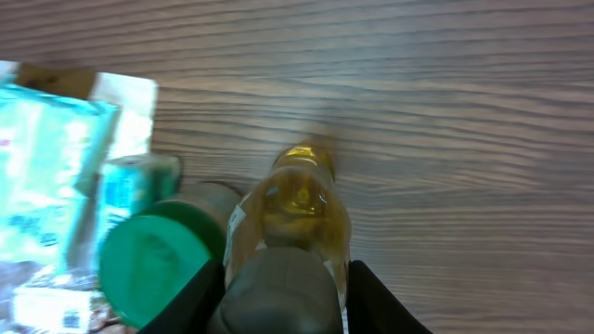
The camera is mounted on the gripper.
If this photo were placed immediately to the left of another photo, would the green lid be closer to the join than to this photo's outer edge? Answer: no
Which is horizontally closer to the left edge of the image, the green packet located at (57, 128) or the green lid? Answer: the green packet
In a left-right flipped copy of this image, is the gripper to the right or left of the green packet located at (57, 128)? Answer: left
